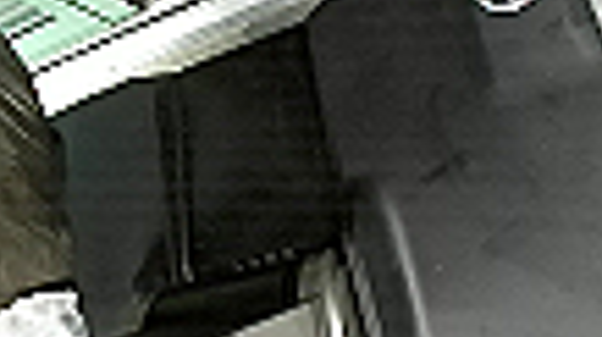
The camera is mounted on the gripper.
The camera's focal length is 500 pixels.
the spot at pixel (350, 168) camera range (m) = 0.443
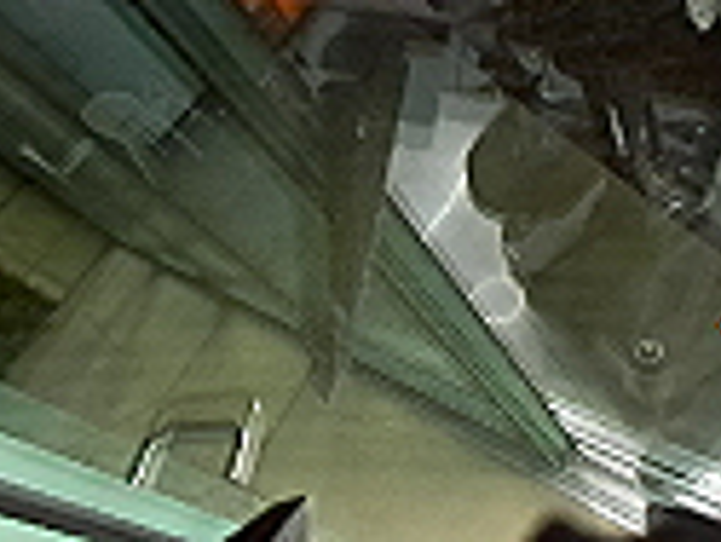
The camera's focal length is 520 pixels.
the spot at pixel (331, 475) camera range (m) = 1.601
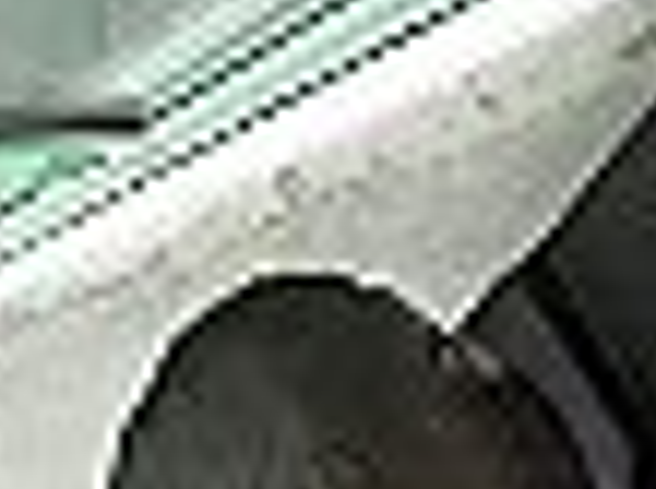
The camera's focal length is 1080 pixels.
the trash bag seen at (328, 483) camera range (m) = 0.541
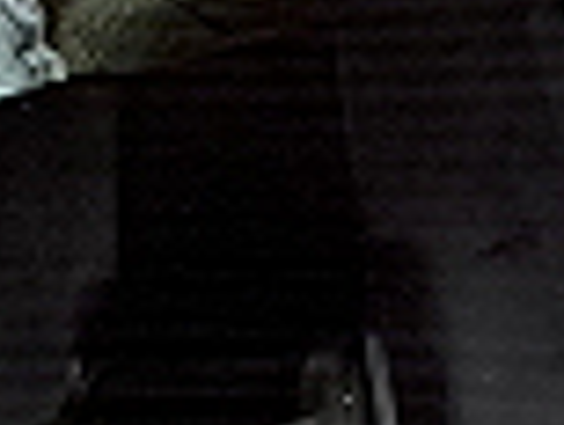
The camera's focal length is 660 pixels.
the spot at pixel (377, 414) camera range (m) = 0.383
